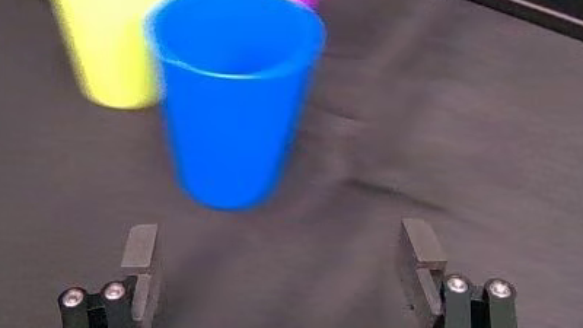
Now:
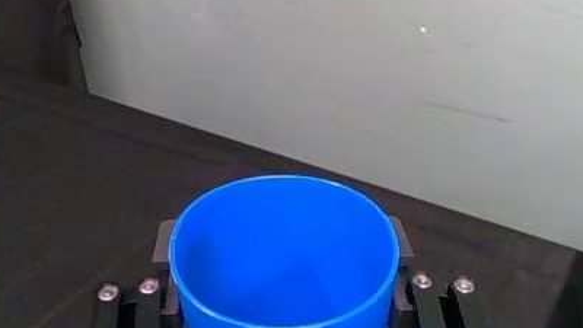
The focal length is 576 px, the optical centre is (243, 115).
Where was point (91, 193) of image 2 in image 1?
out of view
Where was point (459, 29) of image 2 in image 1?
out of view
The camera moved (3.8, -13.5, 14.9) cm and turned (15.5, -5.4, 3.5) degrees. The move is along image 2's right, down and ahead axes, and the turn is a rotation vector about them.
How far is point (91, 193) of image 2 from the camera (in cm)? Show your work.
Match in image 1: out of view, so can't triangulate
Estimated depth ≈ 46.3 cm
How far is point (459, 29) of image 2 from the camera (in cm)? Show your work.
Match in image 1: out of view, so can't triangulate
Estimated depth ≈ 62.6 cm
